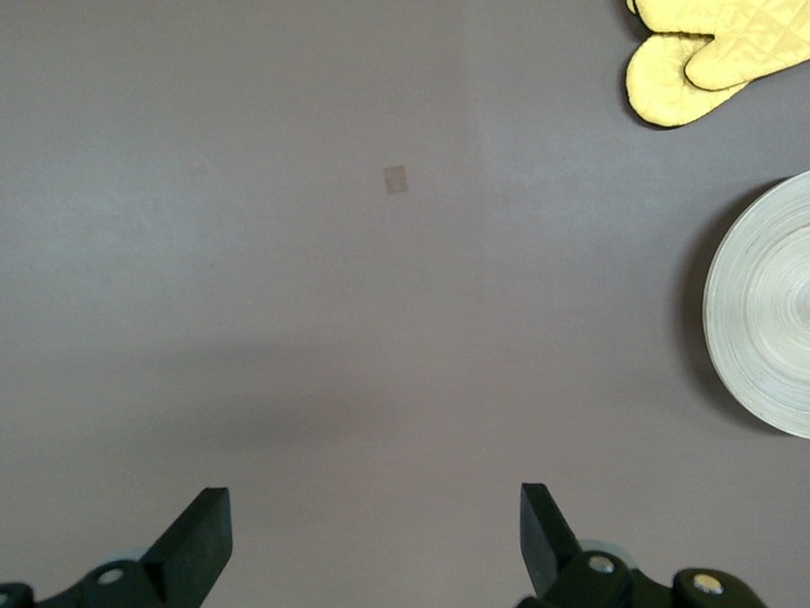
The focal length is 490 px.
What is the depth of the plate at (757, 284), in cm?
52.9
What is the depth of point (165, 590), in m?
0.113
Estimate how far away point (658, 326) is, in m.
0.564
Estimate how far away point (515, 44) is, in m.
0.534
